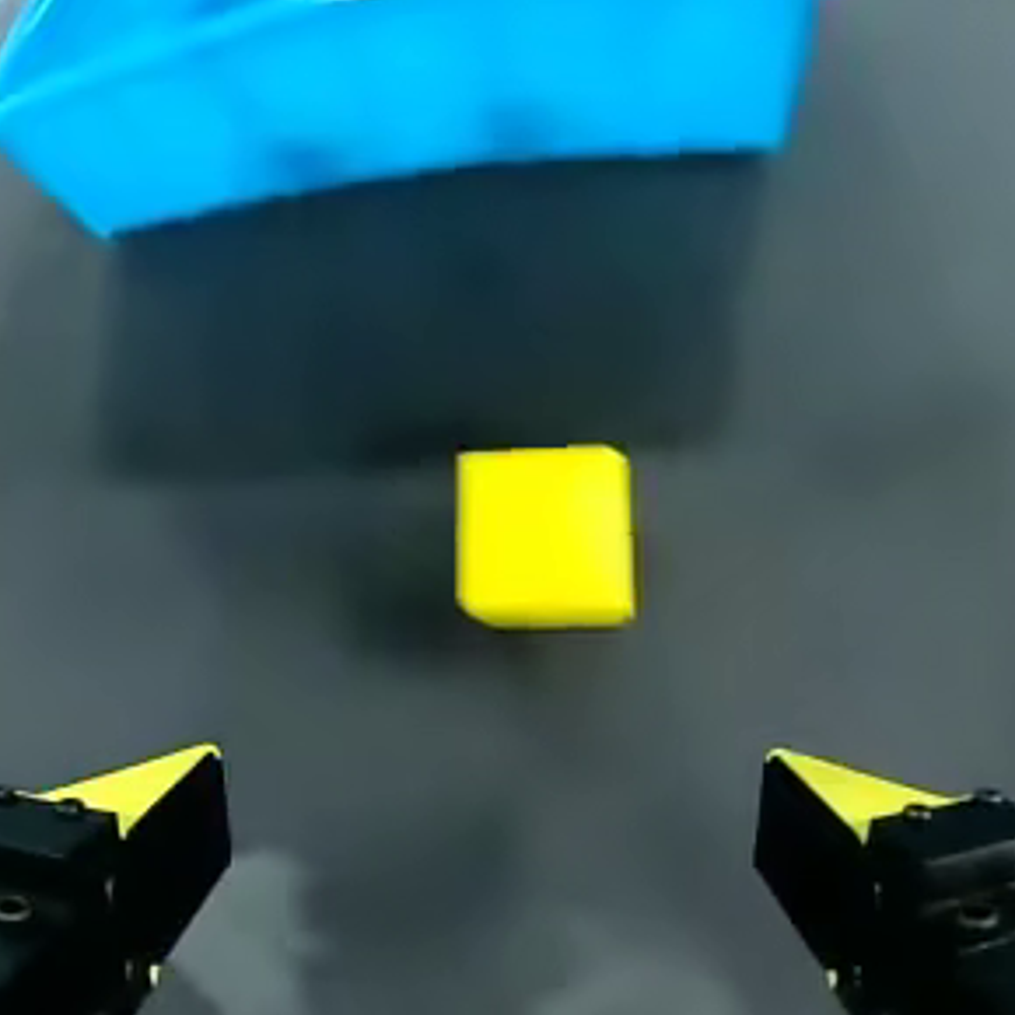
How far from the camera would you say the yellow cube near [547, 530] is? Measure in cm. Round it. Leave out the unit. 14
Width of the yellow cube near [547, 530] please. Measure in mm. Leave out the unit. 33
